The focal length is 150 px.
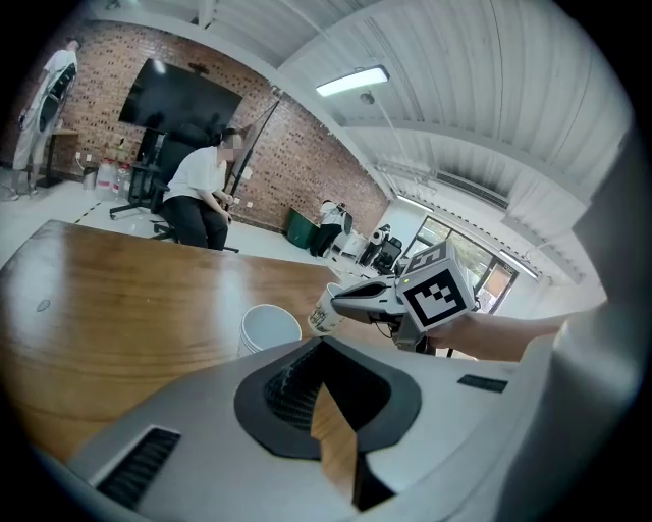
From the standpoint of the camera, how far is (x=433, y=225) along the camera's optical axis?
4.389m

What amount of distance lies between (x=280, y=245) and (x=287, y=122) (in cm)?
219.8

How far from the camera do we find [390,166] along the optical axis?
3449 mm

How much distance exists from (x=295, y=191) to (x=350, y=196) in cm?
166.2

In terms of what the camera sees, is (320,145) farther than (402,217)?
No

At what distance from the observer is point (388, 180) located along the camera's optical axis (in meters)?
4.233

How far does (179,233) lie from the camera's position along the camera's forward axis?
2.910 feet

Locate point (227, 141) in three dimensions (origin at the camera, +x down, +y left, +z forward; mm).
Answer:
(-904, 744, 926)

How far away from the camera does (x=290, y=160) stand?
8.438 ft

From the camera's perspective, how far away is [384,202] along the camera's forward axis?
5.054 meters

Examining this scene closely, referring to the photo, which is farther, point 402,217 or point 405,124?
point 402,217

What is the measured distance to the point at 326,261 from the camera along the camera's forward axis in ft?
10.659

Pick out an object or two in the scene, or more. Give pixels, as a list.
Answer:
- free cup (270, 329)

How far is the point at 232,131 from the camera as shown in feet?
3.034

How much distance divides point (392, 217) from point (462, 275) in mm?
5668

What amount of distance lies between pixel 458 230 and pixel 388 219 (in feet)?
7.752

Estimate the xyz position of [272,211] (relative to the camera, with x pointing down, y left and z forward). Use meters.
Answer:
(-0.894, 0.997, 2.913)

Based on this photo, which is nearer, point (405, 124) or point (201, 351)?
point (201, 351)
